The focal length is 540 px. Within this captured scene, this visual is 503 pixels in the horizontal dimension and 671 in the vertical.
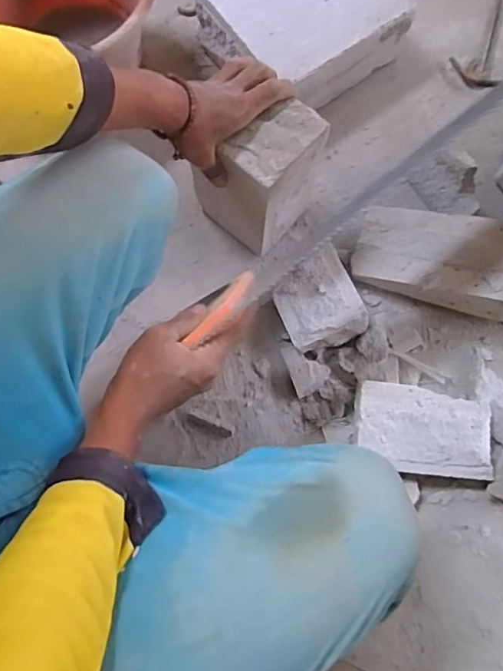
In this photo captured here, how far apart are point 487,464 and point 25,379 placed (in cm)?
51.2

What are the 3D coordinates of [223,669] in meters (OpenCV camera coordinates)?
(-0.018, 0.210, 0.357)

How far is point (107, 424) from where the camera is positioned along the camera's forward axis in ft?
1.46

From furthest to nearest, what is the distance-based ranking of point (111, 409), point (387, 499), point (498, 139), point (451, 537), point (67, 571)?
point (498, 139)
point (451, 537)
point (111, 409)
point (387, 499)
point (67, 571)

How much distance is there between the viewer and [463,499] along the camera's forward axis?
66.4 cm

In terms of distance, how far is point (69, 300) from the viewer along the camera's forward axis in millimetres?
416

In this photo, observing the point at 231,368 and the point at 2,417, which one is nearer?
the point at 2,417

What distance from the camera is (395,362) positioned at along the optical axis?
677 mm

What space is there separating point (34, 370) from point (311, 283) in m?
0.36

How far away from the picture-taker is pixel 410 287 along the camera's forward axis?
657mm

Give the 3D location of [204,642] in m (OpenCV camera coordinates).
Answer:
(-0.030, 0.193, 0.356)

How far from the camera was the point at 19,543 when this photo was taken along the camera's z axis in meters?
0.36

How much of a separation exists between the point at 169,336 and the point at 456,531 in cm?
43.1

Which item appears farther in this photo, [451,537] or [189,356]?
[451,537]

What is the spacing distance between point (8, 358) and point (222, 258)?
0.35m

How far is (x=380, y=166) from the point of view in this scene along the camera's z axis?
0.74m

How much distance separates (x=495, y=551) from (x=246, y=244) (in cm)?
48.2

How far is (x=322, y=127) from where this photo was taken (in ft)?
1.77

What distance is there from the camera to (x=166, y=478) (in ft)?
1.46

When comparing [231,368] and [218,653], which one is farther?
[231,368]

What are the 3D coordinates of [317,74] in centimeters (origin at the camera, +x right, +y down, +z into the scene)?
(8.4, -33.3, 66.5)

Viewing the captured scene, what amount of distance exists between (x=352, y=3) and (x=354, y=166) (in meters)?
0.21

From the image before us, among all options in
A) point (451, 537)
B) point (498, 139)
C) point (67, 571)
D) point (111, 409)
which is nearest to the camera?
point (67, 571)
